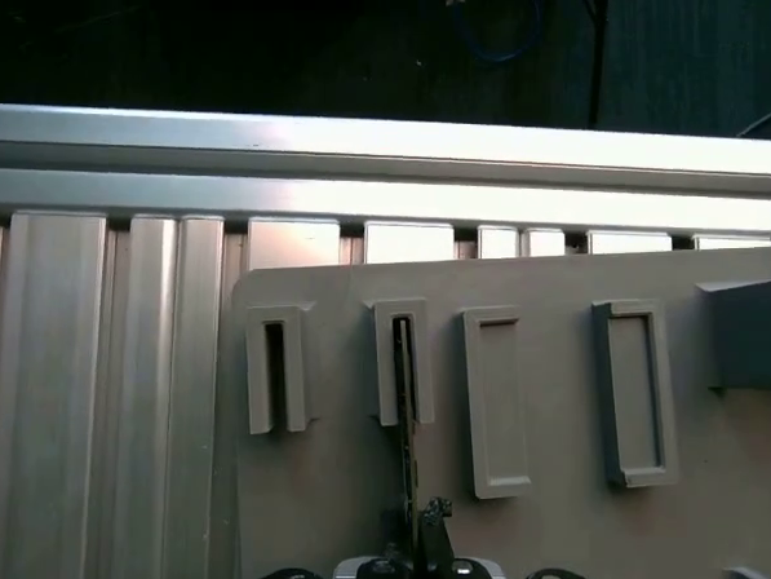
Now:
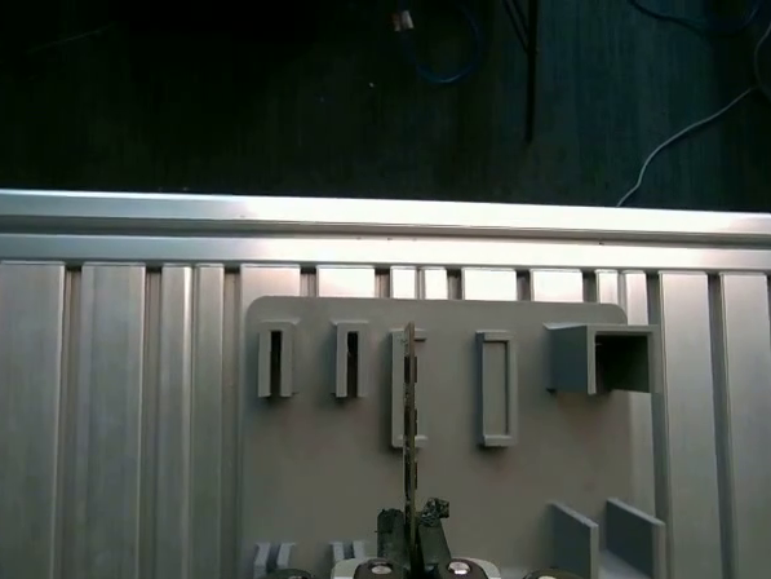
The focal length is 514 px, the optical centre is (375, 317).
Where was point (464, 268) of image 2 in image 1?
[590, 231]
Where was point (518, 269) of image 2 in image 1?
[674, 234]
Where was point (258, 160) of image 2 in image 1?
hidden
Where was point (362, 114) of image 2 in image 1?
[407, 95]
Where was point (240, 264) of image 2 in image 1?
[249, 217]
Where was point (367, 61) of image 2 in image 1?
[414, 37]
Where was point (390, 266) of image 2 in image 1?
[477, 226]
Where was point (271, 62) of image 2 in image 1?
[311, 39]
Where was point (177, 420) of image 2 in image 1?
[145, 452]
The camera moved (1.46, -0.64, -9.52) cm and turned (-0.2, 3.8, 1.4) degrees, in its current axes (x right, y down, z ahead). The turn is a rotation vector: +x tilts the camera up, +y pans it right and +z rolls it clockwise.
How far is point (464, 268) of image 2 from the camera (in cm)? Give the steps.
Same point in image 1: (590, 231)
Lens distortion: small
Corrected for the turn = (590, 231) rotated by (0.2, -3.8, -1.4) degrees = (549, 227)
Disparity in x = 549 − 464 = 85 px
Pixels from centre = 549 − 375 = 174 px
Depth = (focal length × move right − pixels from centre × move ahead) ÷ disparity = (514 × 1.46 − 174 × (-9.52)) ÷ 85 = (750.44 − (-1656.48)) ÷ 85 = 2406.92 ÷ 85 = 28.3 cm
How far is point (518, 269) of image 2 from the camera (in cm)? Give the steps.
Same point in image 1: (674, 234)
Lens distortion: small
Corrected for the turn = (674, 234) rotated by (0.2, -3.8, -1.4) degrees = (628, 228)
Disparity in x = 628 − 518 = 110 px
Pixels from centre = 628 − 375 = 253 px
Depth = (focal length × move right − pixels from centre × move ahead) ÷ disparity = (514 × 1.46 − 253 × (-9.52)) ÷ 110 = (750.44 − (-2408.56)) ÷ 110 = 3159 ÷ 110 = 28.7 cm
